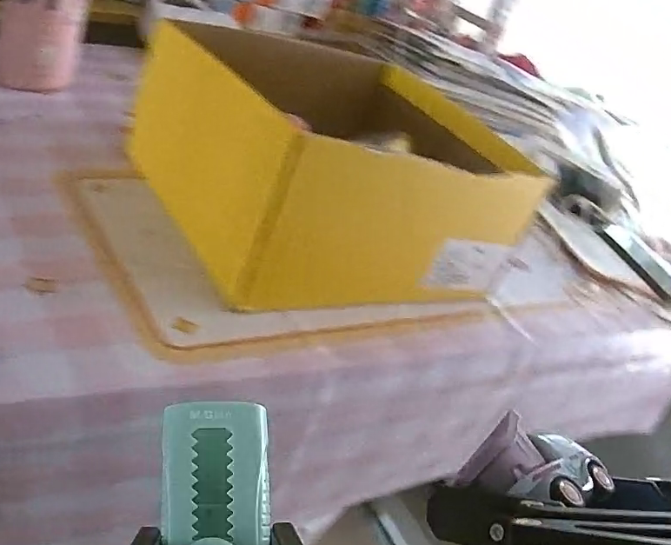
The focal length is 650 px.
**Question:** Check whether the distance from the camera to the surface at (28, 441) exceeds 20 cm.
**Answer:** yes

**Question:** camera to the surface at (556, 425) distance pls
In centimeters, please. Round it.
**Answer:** Its depth is about 66 cm.

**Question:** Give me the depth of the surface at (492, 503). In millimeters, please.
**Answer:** Close to 184 mm.

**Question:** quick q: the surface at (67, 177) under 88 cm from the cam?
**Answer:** yes

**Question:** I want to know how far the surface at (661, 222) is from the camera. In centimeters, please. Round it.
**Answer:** 193 cm, roughly.

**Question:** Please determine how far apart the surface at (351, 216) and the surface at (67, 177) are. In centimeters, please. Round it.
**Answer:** Somewhere around 22 cm.

